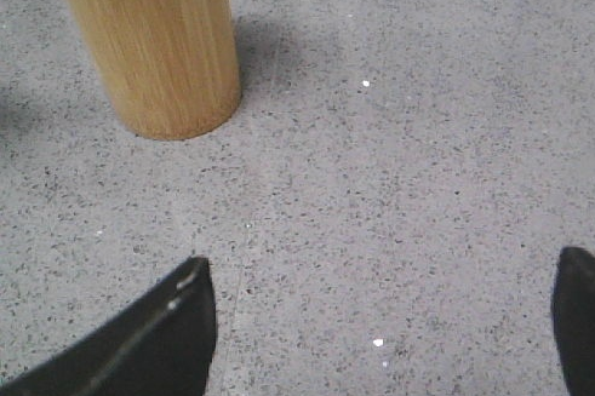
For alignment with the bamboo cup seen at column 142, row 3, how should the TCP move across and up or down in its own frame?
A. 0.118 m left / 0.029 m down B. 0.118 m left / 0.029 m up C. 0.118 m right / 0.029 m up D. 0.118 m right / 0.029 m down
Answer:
B
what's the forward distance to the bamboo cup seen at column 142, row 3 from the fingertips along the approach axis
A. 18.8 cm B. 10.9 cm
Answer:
A
